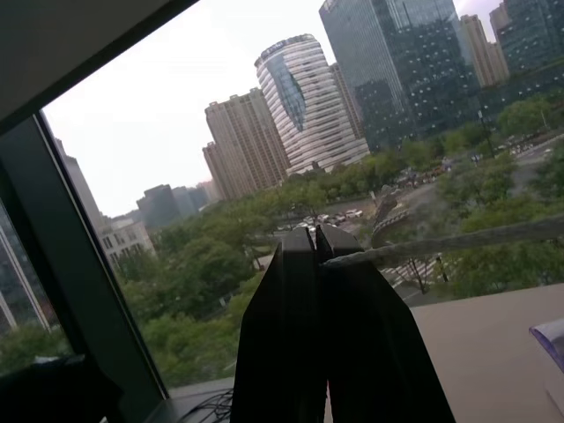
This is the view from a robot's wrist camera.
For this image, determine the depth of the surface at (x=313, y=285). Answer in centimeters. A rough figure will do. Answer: 7 cm
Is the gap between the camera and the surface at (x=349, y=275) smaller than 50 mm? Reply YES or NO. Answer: NO
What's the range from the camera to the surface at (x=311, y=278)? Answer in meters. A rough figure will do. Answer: 0.07 m
